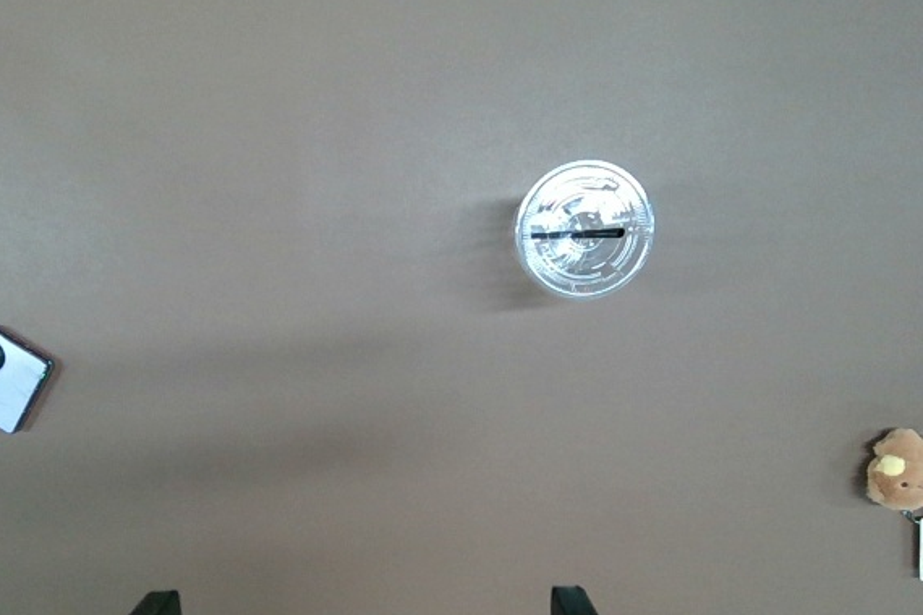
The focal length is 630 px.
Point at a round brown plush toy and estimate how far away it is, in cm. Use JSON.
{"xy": [896, 470], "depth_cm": 58.7}
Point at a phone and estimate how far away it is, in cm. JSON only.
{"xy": [4, 373], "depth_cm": 60.1}
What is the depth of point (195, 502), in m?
0.64
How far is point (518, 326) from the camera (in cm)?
59.7
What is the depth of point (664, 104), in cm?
55.5
